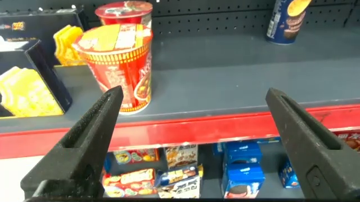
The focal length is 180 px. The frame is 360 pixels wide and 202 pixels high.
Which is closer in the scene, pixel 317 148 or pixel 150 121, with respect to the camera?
pixel 317 148

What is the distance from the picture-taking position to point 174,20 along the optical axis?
1.429ft

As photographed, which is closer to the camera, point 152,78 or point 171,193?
point 152,78

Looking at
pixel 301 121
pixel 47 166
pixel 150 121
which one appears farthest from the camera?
pixel 150 121

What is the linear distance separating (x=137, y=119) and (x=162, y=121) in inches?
1.39

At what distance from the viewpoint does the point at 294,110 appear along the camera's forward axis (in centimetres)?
10.3

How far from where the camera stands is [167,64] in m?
0.37

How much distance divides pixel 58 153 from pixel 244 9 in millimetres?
473

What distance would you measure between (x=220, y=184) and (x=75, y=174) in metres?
0.58

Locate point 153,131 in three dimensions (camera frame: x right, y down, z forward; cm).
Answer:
(-3.8, 4.1, 26.6)

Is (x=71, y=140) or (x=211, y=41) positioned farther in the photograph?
(x=211, y=41)

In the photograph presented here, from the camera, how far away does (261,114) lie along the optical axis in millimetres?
270

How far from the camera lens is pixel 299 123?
0.302ft

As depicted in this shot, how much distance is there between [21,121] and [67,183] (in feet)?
0.89

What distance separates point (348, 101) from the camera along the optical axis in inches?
10.78

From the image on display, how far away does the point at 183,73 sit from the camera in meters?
0.34

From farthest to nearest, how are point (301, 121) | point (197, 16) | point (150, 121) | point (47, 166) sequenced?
point (197, 16)
point (150, 121)
point (301, 121)
point (47, 166)

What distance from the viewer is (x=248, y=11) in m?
0.43

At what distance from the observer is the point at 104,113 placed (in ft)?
0.32

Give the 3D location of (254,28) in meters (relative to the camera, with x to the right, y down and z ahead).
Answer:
(0.185, -0.189, 0.458)

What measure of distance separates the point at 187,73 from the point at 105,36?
0.511 ft

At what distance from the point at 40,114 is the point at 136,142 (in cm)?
14.4

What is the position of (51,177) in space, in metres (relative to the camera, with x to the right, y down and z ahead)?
(-0.046, 0.027, 0.065)
